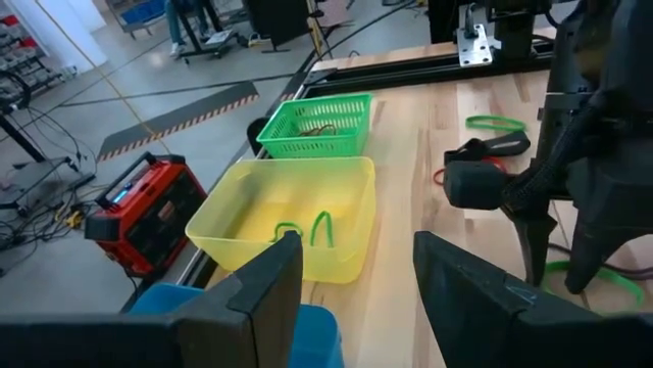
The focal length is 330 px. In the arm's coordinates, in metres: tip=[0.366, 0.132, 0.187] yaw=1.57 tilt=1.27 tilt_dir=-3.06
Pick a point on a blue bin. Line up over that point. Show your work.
Blue bin: at (316, 351)
Spot straight below the gripper: below the image
Gap right in the image ≈ -0.070 m
Gap up in the image ≈ 0.059 m
Image right, in the arm's axes = (cos(yaw), sin(yaw)) = (cos(1.57), sin(1.57)) = (0.001, 1.000)
Image up, in the arm's axes = (-sin(yaw), cos(yaw)) = (-1.000, 0.001)
Move = gap right * image right + gap up * image up = -0.070 * (0.001, 1.000) + 0.059 * (-1.000, 0.001) = (-0.059, -0.070) m
Goal = tip + move = (0.366, 0.132) + (-0.059, -0.070) = (0.307, 0.062) m
Distance to move = sqrt((-0.059)^2 + (-0.070)^2) = 0.092 m
Lined up to begin with (within 0.02 m)? 0.092 >= 0.02, so no
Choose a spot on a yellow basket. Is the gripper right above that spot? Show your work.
Yellow basket: at (270, 192)
Spot straight below the gripper: below the image
Gap right in the image ≈ -0.135 m
Gap up in the image ≈ 0.267 m
Image right, in the arm's axes = (cos(yaw), sin(yaw)) = (cos(1.57), sin(1.57)) = (0.001, 1.000)
Image up, in the arm's axes = (-sin(yaw), cos(yaw)) = (-1.000, 0.001)
Move = gap right * image right + gap up * image up = -0.135 * (0.001, 1.000) + 0.267 * (-1.000, 0.001) = (-0.267, -0.135) m
Goal = tip + move = (0.366, 0.132) + (-0.267, -0.135) = (0.099, -0.003) m
Distance to move = sqrt((-0.267)^2 + (-0.135)^2) = 0.299 m
Lined up (within 0.02 m)? 0.299 >= 0.02, so no
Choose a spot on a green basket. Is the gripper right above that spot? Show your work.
Green basket: at (337, 113)
Spot straight below the gripper: below the image
Gap right in the image ≈ -0.037 m
Gap up in the image ≈ 0.410 m
Image right, in the arm's axes = (cos(yaw), sin(yaw)) = (cos(1.57), sin(1.57)) = (0.001, 1.000)
Image up, in the arm's axes = (-sin(yaw), cos(yaw)) = (-1.000, 0.001)
Move = gap right * image right + gap up * image up = -0.037 * (0.001, 1.000) + 0.410 * (-1.000, 0.001) = (-0.410, -0.037) m
Goal = tip + move = (0.366, 0.132) + (-0.410, -0.037) = (-0.044, 0.095) m
Distance to move = sqrt((-0.410)^2 + (-0.037)^2) = 0.412 m
Lined up (within 0.02 m)? 0.412 >= 0.02, so no
